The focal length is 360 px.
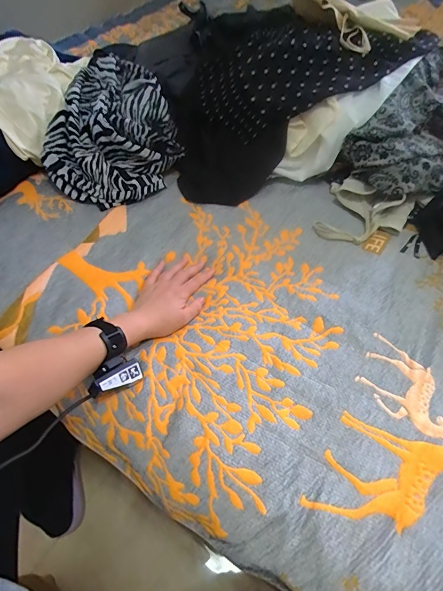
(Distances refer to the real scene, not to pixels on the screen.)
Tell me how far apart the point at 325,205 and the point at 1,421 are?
64.5 cm

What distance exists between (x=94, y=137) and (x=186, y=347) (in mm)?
435

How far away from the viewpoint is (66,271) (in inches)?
23.33

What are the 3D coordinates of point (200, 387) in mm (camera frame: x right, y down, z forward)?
(-29, 131, 507)

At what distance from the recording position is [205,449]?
1.533 ft

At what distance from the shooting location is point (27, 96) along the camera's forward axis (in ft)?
2.093

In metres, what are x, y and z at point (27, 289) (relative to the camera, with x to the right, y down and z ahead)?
(-0.311, -0.009, 0.572)

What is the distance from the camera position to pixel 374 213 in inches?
26.58

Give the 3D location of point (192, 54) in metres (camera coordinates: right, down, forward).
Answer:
(-0.061, -0.505, 0.748)

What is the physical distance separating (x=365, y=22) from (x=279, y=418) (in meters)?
0.773

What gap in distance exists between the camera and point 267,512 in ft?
1.421

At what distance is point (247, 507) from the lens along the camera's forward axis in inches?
17.26

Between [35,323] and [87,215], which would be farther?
[87,215]

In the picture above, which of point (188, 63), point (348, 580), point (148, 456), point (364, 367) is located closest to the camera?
point (348, 580)

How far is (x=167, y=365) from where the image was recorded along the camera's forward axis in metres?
0.523

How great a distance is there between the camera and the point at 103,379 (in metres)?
0.461

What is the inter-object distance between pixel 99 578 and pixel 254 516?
0.594 meters

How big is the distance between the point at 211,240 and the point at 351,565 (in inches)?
19.95

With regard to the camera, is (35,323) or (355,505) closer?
(355,505)

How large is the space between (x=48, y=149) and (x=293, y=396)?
0.606 m

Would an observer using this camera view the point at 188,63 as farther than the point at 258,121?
Yes

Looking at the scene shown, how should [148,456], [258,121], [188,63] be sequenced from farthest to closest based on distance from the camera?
1. [188,63]
2. [258,121]
3. [148,456]

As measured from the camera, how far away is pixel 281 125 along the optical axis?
0.677 m
